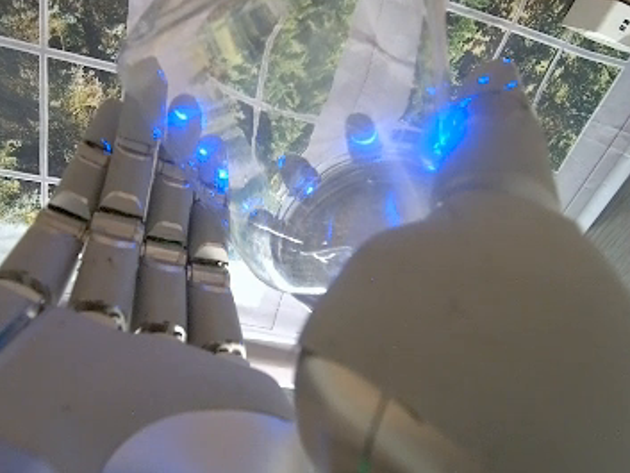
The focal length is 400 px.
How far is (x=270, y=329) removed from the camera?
0.91 m

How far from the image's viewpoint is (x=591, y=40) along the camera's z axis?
82.1 cm

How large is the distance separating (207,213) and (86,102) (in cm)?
57.9

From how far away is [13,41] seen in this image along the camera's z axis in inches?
19.64

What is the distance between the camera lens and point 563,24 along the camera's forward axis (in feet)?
2.59

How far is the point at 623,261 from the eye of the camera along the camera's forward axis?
172.0 cm

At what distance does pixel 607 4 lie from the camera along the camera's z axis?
2.430 feet

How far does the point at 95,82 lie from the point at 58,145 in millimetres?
119

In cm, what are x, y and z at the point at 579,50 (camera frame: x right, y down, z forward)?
(44.7, -30.2, 82.8)

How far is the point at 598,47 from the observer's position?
837 millimetres

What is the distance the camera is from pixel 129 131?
11.3cm

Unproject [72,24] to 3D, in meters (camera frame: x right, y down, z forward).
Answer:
(-0.348, -0.284, 0.516)

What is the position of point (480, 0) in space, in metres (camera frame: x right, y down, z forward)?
(0.250, -0.345, 0.710)

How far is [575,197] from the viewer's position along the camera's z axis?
3.308 ft
